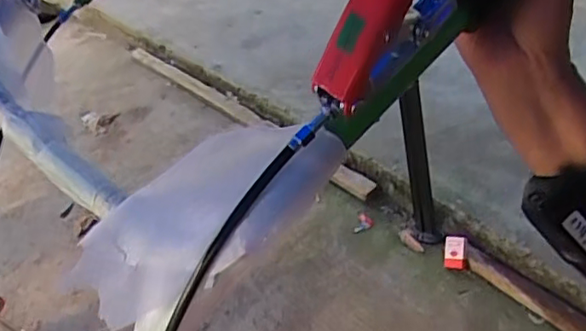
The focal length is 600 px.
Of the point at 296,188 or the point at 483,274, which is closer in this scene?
the point at 296,188

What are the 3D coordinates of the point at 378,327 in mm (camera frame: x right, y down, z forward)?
(232, 438, 1631)

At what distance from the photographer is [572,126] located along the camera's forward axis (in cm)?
39.5

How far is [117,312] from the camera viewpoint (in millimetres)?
360

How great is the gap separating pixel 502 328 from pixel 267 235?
1.42m

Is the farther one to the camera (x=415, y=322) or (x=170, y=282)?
(x=415, y=322)

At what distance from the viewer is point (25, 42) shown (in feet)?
2.37

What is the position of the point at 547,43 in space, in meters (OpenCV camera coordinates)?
(0.158, -0.075, 0.374)

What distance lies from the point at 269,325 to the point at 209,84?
1.35 metres

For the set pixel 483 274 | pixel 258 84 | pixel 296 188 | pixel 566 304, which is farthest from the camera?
pixel 258 84

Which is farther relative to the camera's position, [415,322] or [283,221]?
[415,322]

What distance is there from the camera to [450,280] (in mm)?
1691

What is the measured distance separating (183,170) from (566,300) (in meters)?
1.40

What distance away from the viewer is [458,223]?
176.7cm

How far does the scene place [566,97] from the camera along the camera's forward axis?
1.280 ft

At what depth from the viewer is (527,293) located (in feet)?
5.22

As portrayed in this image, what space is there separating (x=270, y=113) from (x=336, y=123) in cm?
221.6

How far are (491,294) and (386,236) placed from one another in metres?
0.41

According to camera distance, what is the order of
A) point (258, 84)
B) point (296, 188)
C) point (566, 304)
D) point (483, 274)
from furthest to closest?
point (258, 84), point (483, 274), point (566, 304), point (296, 188)

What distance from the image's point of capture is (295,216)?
1.158ft

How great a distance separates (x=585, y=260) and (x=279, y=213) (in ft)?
0.65

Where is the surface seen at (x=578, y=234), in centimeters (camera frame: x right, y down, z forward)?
(17.8, 4.3, 37.5)

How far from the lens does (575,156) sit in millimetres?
399
